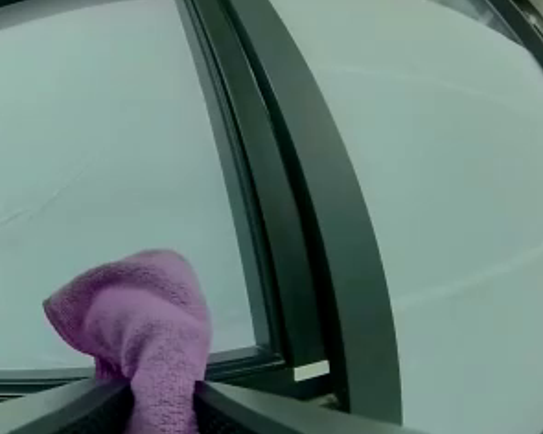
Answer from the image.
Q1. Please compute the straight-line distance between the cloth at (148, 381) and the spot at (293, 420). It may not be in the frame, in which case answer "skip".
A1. 54mm.

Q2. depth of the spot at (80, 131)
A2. 315mm.

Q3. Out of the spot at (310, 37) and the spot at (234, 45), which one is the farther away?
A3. The spot at (310, 37).

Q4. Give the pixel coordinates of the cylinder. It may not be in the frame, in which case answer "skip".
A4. skip

